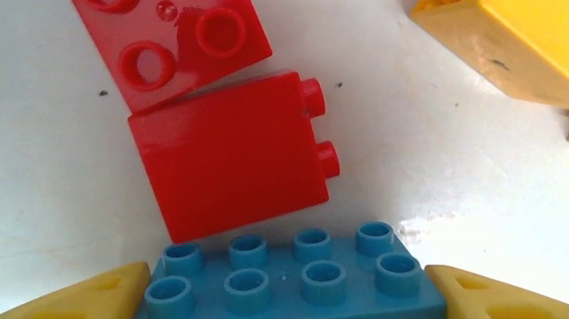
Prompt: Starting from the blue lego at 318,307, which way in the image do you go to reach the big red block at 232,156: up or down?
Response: Up

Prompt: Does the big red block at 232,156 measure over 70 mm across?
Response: Nope

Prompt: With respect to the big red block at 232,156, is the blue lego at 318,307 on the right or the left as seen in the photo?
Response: Right

